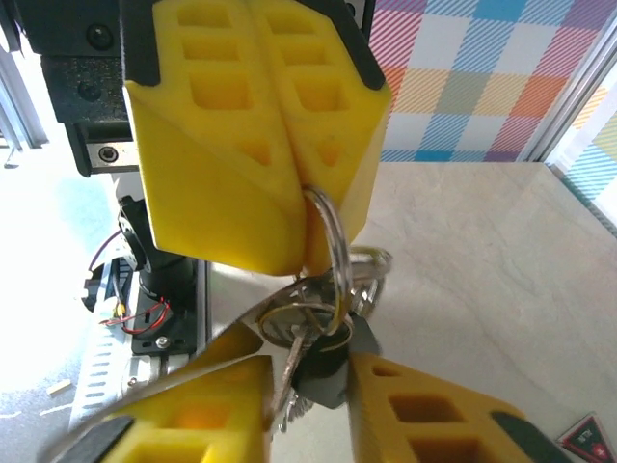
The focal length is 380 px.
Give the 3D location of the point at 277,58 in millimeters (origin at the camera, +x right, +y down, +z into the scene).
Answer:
(-5, -34, 74)

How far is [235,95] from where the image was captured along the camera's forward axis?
6.9cm

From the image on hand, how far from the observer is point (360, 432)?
0.239 ft

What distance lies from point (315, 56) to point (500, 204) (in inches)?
28.13

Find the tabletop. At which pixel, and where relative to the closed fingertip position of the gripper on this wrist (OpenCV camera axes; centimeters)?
[483,252], offset (28.5, -0.4, 51.0)

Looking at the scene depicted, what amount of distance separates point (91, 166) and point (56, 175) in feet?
1.873

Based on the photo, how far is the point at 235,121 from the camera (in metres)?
0.062

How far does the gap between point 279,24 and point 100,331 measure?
0.447 m

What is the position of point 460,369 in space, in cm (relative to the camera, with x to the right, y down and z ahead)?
(19.0, 16.7, 45.8)

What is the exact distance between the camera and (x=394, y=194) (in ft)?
2.216

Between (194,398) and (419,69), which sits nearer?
(194,398)

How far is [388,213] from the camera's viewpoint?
638 millimetres

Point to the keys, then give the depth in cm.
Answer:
[325,374], 9.4 cm

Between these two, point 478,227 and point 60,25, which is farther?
point 478,227

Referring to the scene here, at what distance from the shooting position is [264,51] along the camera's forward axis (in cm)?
7.5

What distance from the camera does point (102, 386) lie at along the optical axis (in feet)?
1.287

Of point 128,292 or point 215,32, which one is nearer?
point 215,32

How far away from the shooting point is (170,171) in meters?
0.064

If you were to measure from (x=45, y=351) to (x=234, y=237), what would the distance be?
0.455 meters

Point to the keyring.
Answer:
(335, 236)
